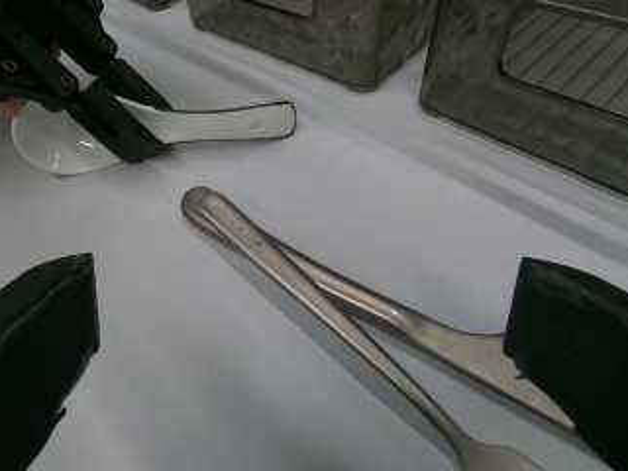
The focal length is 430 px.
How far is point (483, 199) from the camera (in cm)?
17.5
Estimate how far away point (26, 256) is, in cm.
19.0
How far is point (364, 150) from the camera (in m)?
0.201
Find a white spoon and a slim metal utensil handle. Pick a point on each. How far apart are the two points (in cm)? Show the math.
White spoon: at (55, 144), depth: about 21.6 cm
Slim metal utensil handle: at (220, 210), depth: about 18.3 cm
Gap across the image: about 9.4 cm
Depth gap = 21.6 - 18.3 = 3.3 cm
Straight-line distance = sqrt(gap across the image^2 + depth gap^2) = sqrt(9.4^2 + 3.3^2) = 10.0 cm
